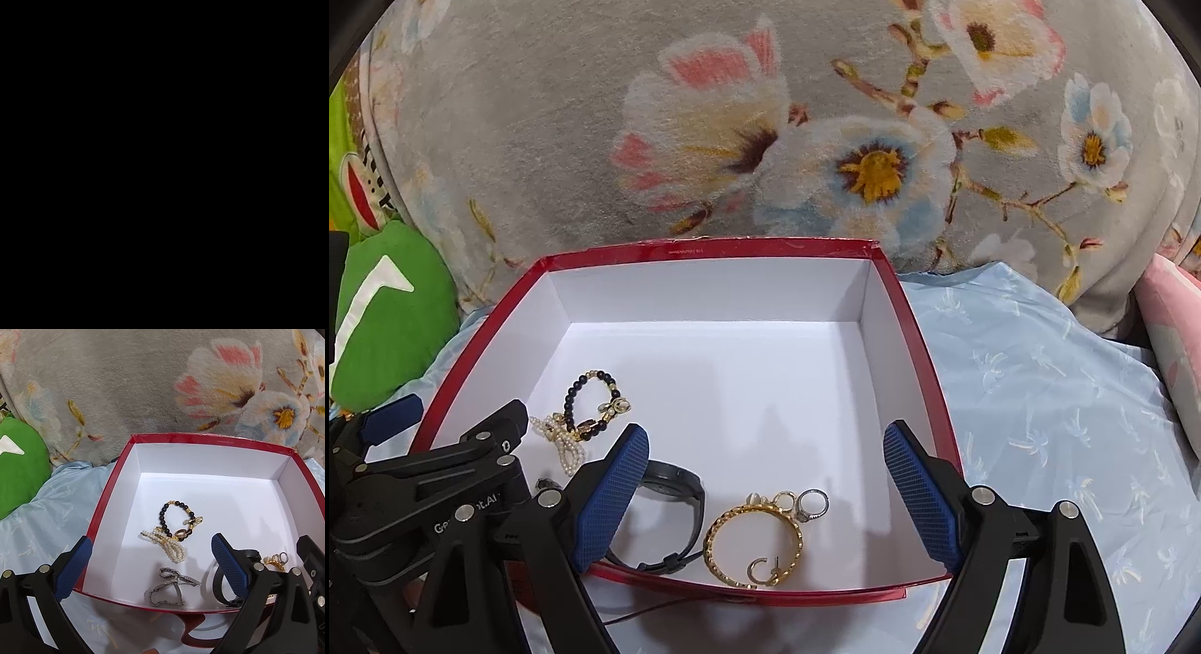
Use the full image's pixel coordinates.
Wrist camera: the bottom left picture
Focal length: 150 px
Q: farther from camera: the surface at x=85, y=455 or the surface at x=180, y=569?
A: surface at x=85, y=455
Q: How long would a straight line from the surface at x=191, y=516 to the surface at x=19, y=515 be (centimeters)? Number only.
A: 40.9
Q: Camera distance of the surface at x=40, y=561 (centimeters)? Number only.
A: 18.3
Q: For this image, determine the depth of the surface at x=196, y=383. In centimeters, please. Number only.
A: 22.6
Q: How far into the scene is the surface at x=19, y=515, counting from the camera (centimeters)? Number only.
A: 26.0
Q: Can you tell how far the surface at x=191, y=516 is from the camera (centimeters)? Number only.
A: 23.8
